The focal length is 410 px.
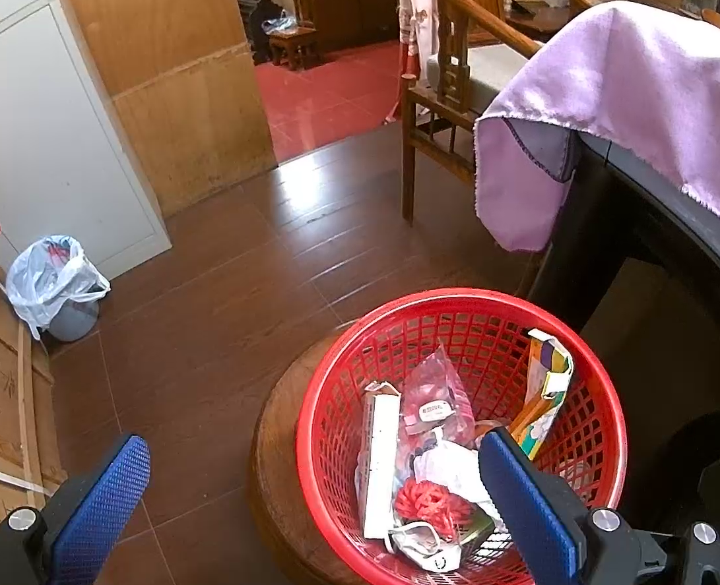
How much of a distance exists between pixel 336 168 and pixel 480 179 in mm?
1167

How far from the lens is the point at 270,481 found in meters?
0.37

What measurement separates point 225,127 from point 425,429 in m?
1.42

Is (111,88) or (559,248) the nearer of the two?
(559,248)

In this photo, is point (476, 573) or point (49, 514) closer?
point (49, 514)

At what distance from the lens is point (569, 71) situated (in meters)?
0.22

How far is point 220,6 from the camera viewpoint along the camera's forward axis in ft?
3.50

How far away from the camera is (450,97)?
0.79 meters

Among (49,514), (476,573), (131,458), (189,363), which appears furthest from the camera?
(189,363)

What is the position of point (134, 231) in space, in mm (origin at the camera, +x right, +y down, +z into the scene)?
(-659, -191, 1065)

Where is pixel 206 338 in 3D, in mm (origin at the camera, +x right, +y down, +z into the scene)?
(-375, 110, 946)

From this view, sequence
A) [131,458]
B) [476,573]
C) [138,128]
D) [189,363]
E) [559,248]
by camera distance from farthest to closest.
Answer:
[138,128] > [189,363] > [559,248] > [476,573] > [131,458]

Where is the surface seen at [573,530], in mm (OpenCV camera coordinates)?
(45, 46, 64)

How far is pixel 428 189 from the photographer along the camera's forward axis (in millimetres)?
1291

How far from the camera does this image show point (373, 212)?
48.75 inches

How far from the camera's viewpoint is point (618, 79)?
204 millimetres

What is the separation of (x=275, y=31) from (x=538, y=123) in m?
3.20

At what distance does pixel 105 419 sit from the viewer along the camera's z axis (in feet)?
2.61

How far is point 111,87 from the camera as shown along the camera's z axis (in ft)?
3.38

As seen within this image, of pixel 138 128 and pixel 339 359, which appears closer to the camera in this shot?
pixel 339 359

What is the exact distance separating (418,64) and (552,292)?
5.201 ft

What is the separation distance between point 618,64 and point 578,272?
0.708 ft

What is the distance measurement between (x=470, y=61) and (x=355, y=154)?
752 millimetres
